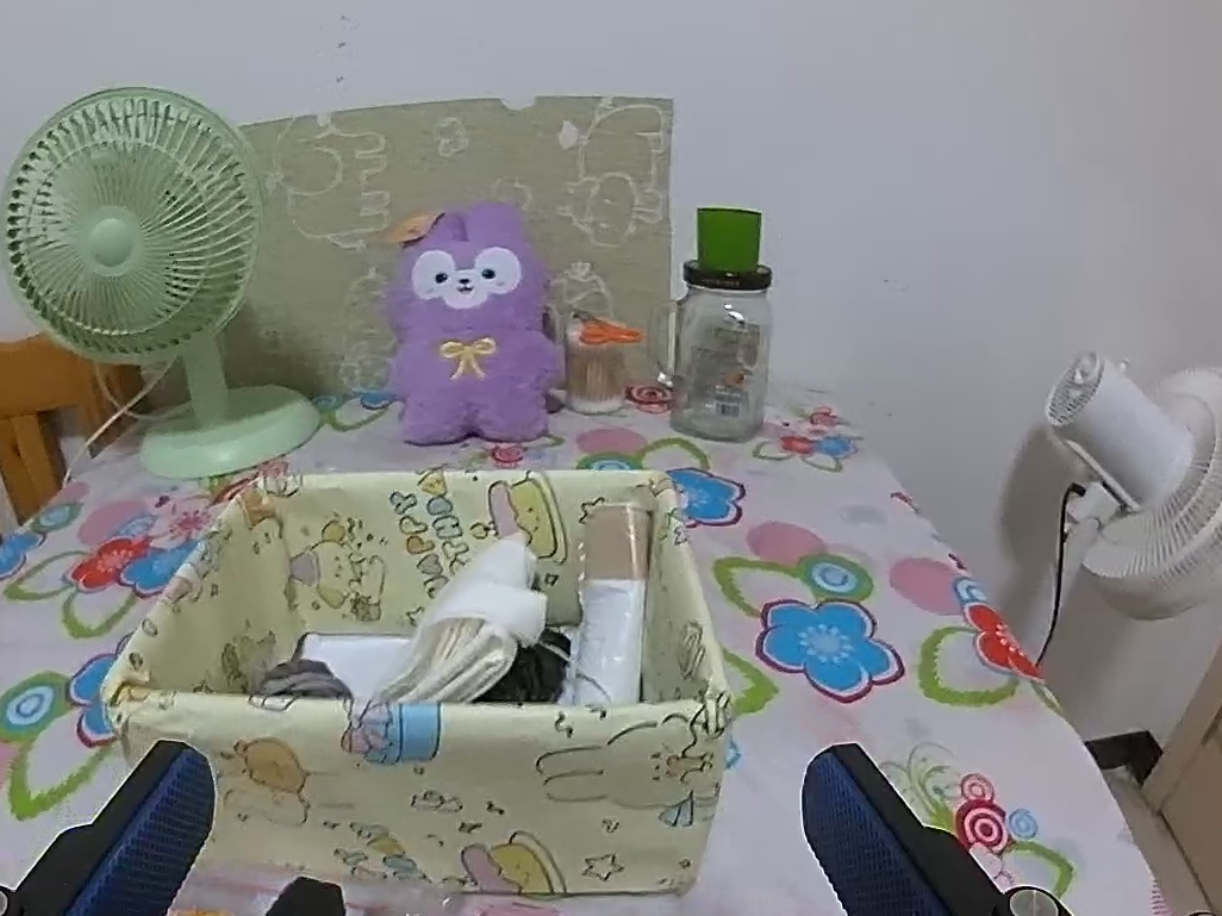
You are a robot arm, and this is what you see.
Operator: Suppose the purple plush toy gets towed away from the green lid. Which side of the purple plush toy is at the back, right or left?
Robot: right
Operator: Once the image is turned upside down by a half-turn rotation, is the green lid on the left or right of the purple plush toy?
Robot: left
